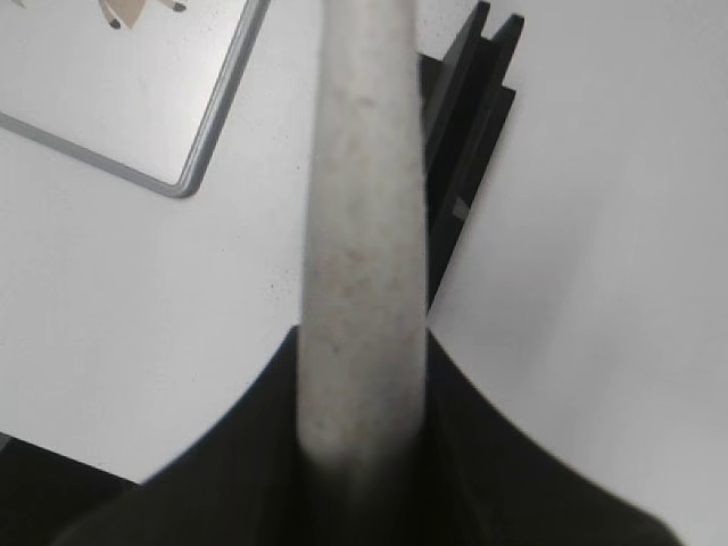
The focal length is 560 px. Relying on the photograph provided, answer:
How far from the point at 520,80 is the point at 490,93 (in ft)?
0.424

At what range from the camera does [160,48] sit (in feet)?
1.087

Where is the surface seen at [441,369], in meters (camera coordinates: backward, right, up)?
(-0.099, 0.013, -0.021)

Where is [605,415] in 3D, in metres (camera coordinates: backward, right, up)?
(-0.364, 0.155, -0.106)

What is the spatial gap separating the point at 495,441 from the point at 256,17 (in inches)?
12.37

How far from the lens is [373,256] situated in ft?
0.272

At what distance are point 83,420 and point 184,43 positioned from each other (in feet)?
0.809

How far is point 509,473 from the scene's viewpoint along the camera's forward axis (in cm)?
6.9

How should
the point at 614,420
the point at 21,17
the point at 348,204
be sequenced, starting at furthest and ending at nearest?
the point at 614,420 → the point at 21,17 → the point at 348,204

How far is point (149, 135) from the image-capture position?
0.338m

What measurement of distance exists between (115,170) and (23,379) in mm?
150

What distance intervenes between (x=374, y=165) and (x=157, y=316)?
310 millimetres

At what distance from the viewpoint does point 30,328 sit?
0.358m

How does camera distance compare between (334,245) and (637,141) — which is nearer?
(334,245)

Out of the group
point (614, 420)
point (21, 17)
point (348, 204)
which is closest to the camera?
point (348, 204)

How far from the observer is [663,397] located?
363mm

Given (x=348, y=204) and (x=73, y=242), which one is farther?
(x=73, y=242)

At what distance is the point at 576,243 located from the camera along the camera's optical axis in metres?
0.351

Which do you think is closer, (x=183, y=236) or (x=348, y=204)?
(x=348, y=204)

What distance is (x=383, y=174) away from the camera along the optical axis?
83mm

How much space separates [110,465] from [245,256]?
0.543 ft

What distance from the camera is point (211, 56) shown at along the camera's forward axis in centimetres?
33.2

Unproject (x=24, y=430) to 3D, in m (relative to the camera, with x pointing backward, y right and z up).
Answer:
(-0.366, -0.222, -0.116)
